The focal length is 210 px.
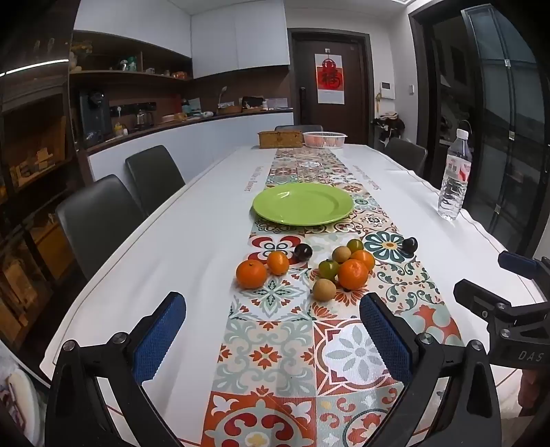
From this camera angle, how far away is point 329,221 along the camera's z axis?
37.2 centimetres

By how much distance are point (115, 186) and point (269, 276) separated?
839 millimetres

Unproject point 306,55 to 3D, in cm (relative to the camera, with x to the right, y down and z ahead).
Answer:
(40.8, -213.0, 183.2)

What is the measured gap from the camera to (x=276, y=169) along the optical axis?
75.9cm

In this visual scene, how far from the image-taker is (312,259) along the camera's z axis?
0.316 metres

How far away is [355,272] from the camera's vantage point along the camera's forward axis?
0.244 meters

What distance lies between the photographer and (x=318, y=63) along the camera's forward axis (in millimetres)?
1874

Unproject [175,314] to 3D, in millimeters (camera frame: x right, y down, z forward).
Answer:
(-49, 41, 93)

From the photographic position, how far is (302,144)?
115.3 centimetres

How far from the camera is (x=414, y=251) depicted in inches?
11.62

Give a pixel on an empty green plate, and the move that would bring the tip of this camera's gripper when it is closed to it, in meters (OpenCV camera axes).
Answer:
[303,203], offset (0.070, -0.105, 0.346)

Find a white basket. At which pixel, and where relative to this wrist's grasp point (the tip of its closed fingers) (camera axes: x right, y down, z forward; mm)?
(325, 139), offset (299, -575, 968)

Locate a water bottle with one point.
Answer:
[454,175]

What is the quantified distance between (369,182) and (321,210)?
0.903 feet

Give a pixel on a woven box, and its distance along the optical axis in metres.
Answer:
(280, 139), 1.143 metres

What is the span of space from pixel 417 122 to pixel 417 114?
85mm

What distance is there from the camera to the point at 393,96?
5.923 feet

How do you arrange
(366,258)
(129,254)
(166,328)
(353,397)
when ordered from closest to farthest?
(166,328)
(353,397)
(366,258)
(129,254)

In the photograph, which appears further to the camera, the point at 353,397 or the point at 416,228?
the point at 416,228

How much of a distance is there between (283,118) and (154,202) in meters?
1.538

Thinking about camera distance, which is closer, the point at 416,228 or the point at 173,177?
the point at 416,228
